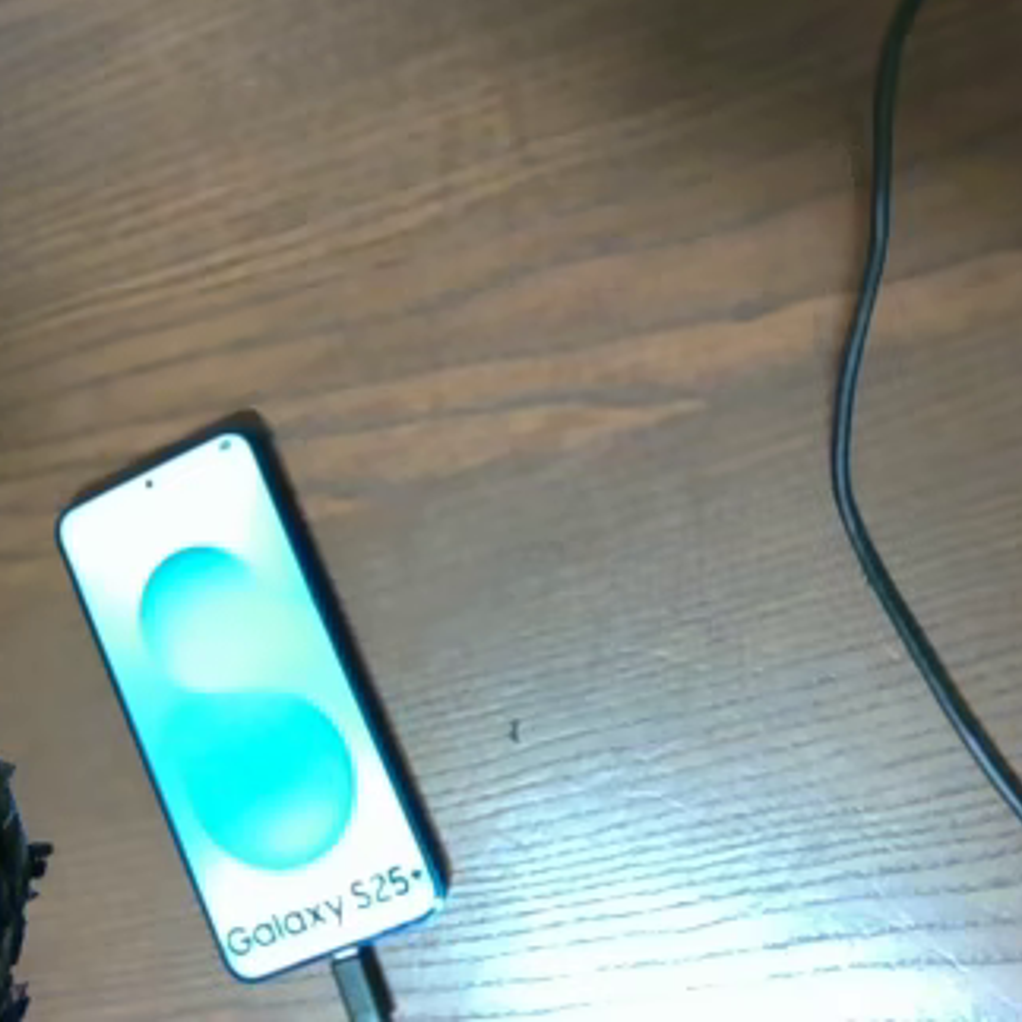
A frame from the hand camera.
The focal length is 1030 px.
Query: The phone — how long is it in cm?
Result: roughly 15.9 cm
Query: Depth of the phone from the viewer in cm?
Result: roughly 31.5 cm
